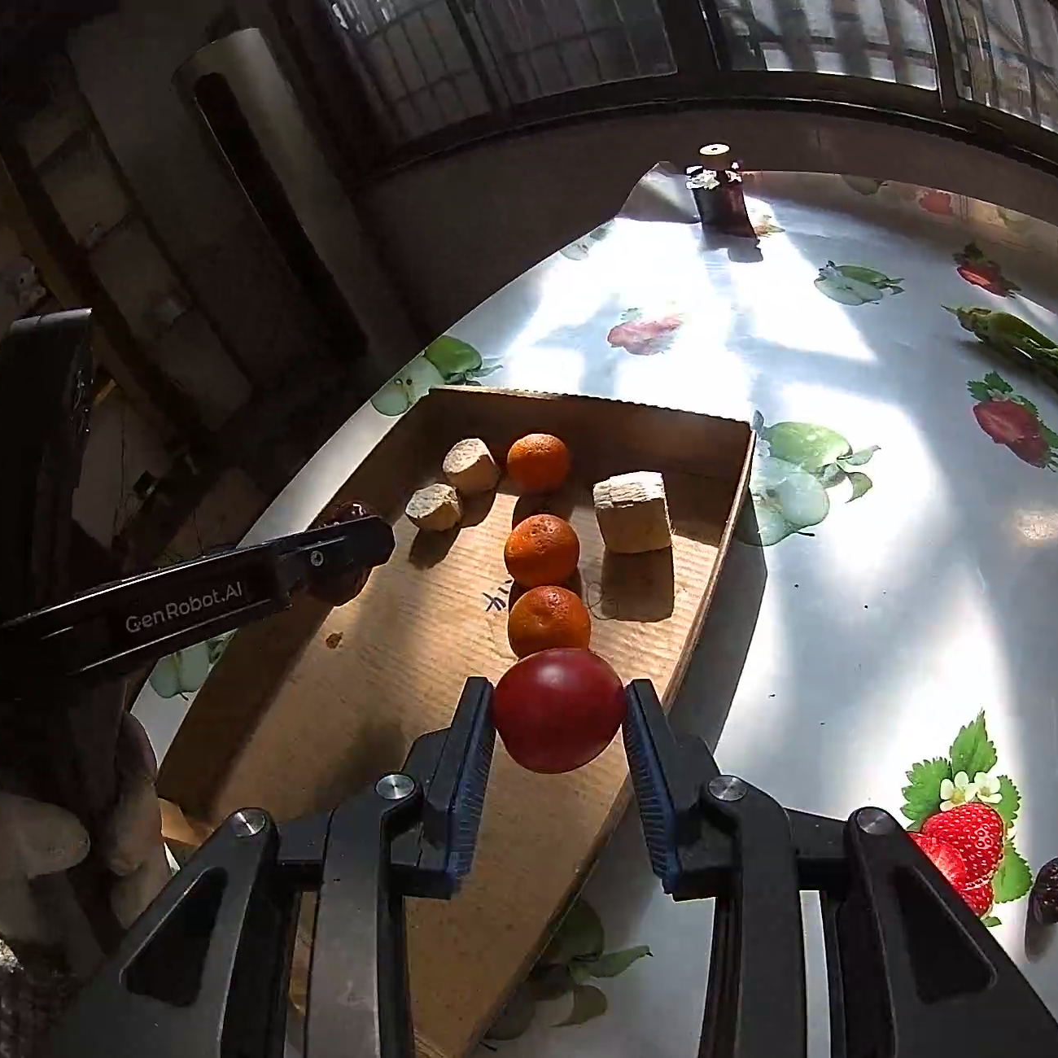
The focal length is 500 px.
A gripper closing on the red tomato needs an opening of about 0.031 meters.
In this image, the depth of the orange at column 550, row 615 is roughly 0.187 meters.
